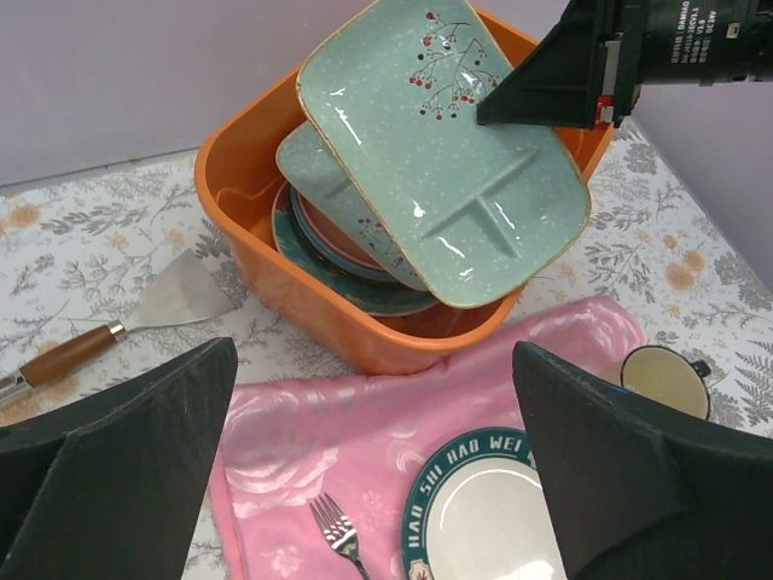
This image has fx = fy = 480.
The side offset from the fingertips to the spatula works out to 201 mm to the left.
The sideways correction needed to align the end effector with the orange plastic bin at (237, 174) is 129 mm to the left.
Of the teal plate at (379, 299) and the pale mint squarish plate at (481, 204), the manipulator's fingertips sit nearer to the pale mint squarish plate.
